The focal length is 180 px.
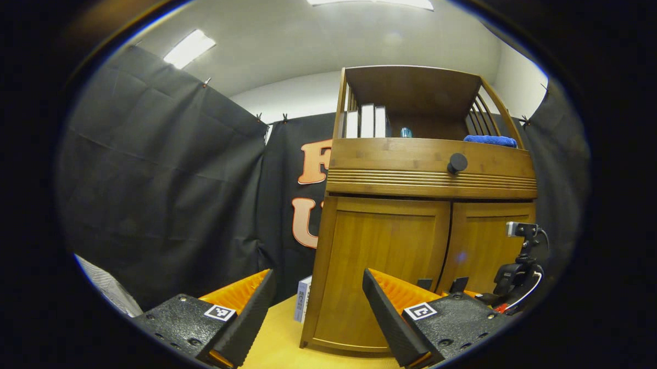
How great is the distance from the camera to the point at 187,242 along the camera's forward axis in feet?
2.062

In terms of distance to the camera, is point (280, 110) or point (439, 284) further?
point (280, 110)

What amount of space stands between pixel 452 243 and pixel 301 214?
847 mm

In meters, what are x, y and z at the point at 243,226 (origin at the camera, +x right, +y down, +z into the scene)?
(-0.521, 0.293, 0.967)

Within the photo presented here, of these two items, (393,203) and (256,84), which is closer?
(393,203)

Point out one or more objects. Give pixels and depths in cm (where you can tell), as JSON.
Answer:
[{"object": "white box", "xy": [302, 298], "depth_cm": 53.0}, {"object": "wooden shoe cabinet", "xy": [430, 186], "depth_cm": 31.8}, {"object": "blue cloth", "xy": [490, 141]}, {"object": "round black knob", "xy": [457, 163], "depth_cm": 27.4}]

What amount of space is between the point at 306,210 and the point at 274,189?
0.284 metres

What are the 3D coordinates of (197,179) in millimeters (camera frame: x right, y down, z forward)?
(-694, -36, 746)

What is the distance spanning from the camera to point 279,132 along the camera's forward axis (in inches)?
49.54

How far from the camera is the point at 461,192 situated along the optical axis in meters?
0.290

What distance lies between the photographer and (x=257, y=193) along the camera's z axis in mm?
1098

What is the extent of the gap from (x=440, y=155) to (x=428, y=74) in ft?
1.566

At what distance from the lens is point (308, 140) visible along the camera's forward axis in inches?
44.10

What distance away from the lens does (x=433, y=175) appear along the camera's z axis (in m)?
0.322

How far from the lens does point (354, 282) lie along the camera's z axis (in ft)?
1.053

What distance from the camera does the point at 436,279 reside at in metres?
0.265

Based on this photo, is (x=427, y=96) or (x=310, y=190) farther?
(x=310, y=190)

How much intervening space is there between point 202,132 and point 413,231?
3.584 feet
